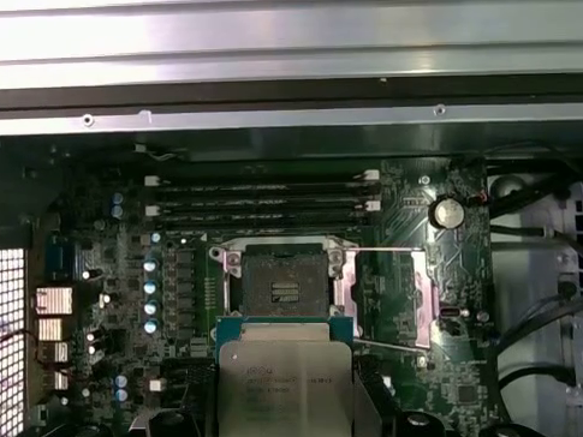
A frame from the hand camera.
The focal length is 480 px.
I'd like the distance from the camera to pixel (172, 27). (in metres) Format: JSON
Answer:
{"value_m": 0.353}
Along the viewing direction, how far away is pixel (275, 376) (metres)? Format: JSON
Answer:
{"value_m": 0.156}
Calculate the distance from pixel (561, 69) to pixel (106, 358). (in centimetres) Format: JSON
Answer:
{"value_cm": 39.2}
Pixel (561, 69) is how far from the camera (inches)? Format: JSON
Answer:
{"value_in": 14.4}
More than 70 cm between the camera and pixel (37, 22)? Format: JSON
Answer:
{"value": false}
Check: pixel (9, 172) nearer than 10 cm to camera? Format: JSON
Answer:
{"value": false}
